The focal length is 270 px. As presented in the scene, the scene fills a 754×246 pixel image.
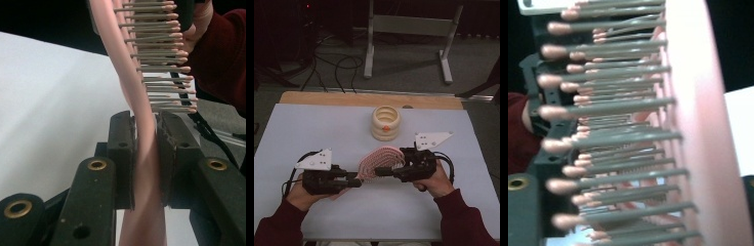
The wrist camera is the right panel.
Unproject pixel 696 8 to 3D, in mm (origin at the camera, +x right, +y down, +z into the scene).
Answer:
(17, -30, 74)

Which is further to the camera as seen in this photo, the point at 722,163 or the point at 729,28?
the point at 729,28

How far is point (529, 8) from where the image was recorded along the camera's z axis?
171 mm

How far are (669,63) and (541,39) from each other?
0.471 feet

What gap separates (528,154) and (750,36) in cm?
114.2

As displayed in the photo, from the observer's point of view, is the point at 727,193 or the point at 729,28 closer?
the point at 727,193

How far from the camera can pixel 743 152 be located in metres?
0.401

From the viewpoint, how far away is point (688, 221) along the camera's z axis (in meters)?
0.067

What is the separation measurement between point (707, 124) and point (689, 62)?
0.052ft

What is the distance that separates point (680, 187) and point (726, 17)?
1183 millimetres

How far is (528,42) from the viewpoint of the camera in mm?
995

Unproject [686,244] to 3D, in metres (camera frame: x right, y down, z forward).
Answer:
(0.013, 0.029, 0.067)

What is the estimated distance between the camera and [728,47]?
1175 millimetres

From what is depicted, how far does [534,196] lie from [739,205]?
0.165 ft

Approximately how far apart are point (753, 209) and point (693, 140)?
0.026 metres

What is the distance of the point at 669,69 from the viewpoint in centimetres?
7.2

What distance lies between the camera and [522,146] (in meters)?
0.288

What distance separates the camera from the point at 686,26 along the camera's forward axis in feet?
0.235

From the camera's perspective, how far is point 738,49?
1.193m

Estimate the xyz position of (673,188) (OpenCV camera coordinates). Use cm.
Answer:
(1.1, 1.7, 7.2)
